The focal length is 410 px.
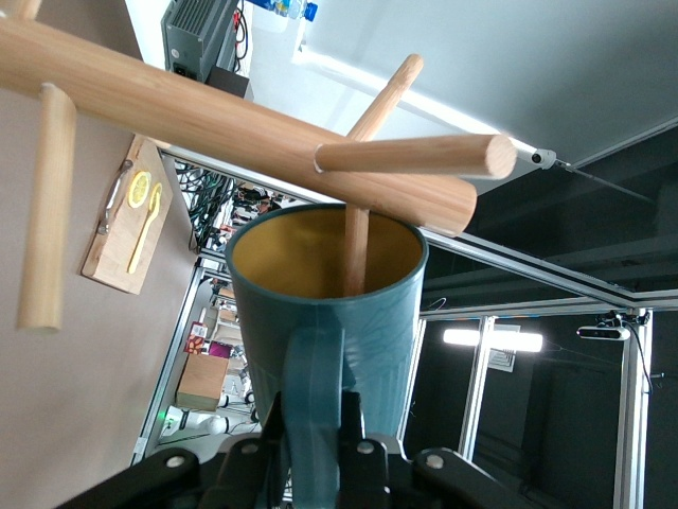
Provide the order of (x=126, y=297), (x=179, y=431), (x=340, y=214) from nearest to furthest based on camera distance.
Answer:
(x=340, y=214), (x=126, y=297), (x=179, y=431)

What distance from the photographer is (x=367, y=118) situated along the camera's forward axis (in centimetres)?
18.4

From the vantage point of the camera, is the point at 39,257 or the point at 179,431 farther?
the point at 179,431

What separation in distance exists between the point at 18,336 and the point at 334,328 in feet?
1.591

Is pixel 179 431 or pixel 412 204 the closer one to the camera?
pixel 412 204

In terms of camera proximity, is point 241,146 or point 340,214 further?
point 340,214

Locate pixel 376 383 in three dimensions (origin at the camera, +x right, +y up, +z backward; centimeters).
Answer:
(1.2, -4.4, -14.6)

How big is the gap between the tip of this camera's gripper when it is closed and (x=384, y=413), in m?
0.027

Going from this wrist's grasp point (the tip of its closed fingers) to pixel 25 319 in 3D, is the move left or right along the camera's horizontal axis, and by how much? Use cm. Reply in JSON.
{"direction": "left", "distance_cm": 7.6}

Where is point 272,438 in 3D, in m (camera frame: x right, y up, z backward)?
(-0.021, -0.055, -0.125)

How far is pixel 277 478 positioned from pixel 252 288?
0.059 metres

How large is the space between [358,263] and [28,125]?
0.357m

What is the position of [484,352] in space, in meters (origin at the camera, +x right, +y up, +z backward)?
(0.510, -0.335, -1.467)

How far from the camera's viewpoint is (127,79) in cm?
13.4

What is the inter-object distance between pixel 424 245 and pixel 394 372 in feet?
0.159

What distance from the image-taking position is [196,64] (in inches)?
26.92

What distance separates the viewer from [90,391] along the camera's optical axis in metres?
0.799

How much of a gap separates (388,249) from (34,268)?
12.7cm

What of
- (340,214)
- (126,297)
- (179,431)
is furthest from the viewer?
(179,431)

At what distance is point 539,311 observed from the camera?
4.603 feet

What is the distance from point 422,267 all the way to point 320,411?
0.059 metres

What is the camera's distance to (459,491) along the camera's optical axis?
0.096 meters

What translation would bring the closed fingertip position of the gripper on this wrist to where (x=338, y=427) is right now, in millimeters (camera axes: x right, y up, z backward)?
(9, 13, 44)

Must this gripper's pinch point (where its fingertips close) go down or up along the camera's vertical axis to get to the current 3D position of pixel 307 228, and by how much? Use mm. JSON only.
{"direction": "up", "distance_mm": 76}

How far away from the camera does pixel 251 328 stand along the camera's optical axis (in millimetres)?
146

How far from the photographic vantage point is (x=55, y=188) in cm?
12.7

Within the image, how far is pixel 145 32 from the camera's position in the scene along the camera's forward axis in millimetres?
556
